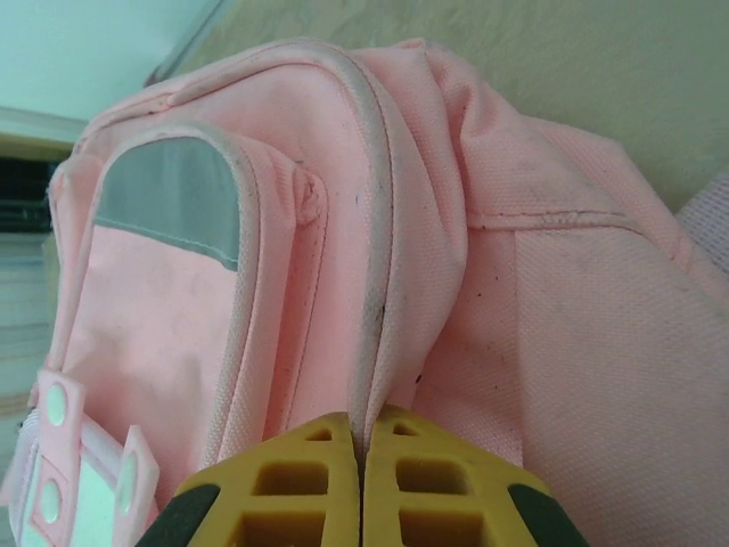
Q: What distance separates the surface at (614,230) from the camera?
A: It's roughly 93 millimeters from the lens.
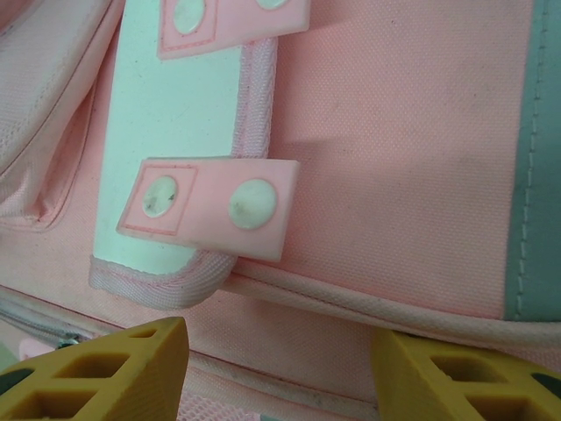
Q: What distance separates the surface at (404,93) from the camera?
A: It's roughly 81 millimeters from the lens.
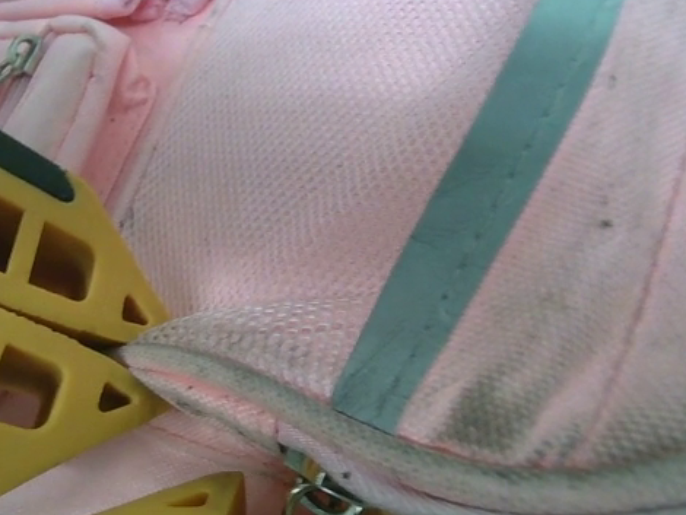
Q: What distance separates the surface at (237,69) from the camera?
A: It's roughly 139 millimeters from the lens.
